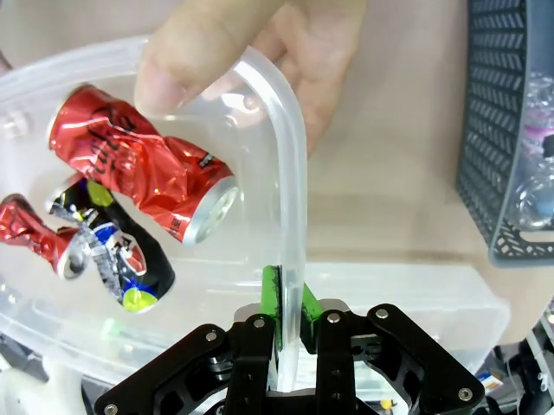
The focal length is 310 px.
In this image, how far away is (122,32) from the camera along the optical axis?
0.284 m

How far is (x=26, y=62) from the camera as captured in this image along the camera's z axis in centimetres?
30.4

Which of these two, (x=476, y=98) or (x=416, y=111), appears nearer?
(x=476, y=98)

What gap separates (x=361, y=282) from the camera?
378mm

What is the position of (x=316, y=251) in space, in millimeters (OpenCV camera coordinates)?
(49, 47, 398)

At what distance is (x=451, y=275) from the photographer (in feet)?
1.213

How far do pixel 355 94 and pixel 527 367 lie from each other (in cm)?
253.7

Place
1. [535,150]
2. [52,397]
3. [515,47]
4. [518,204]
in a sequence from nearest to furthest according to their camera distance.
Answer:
[515,47] → [518,204] → [535,150] → [52,397]

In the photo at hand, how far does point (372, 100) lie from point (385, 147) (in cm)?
5.3

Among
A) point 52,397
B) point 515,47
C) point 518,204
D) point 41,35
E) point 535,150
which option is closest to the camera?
point 515,47

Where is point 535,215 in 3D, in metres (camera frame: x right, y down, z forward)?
(0.240, 0.002, 0.223)

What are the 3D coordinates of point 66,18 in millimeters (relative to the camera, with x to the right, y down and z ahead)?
(-265, -245, 274)

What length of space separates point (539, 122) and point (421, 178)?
0.510 ft

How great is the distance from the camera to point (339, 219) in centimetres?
37.1

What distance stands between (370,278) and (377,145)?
0.549 feet

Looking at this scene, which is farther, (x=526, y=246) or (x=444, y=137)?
(x=444, y=137)

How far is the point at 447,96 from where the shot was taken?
0.284 meters

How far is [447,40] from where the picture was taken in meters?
0.254

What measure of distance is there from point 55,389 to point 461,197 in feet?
2.692

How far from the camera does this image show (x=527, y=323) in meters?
0.432

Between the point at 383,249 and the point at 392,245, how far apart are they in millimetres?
13

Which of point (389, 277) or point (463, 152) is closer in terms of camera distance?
point (463, 152)

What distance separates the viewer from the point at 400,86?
28.7cm
